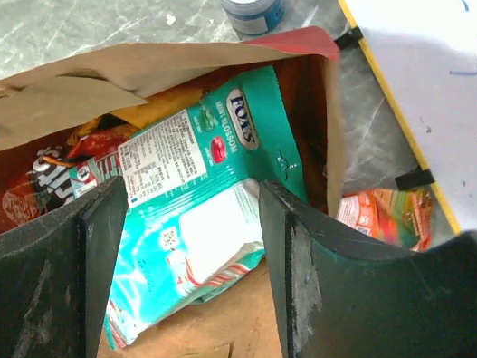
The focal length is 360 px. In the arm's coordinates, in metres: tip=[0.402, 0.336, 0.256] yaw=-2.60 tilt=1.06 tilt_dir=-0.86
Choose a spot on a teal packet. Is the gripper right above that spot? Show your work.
Teal packet: pixel (199, 188)
Going straight down, the gripper lands at: (232, 185)
Offset right in the picture ≈ -0.022 m
Offset up in the picture ≈ -0.001 m
Picture right, in the arm's axes = (cos(yaw), sin(yaw)) = (cos(-2.60), sin(-2.60)) = (-0.857, -0.516)
Picture up, in the arm's axes = (-sin(yaw), cos(yaw)) = (0.516, -0.857)
Move = offset right * picture right + offset up * picture up = -0.022 * (-0.857, -0.516) + (-0.001) * (0.516, -0.857) = (0.018, 0.012) m
Goal = tip + move = (0.402, 0.336) + (0.018, 0.012) = (0.420, 0.348) m
Length of the move = sqrt(0.018^2 + 0.012^2) = 0.022 m
Lined up (within 0.02 m)? 0.022 >= 0.02, so no
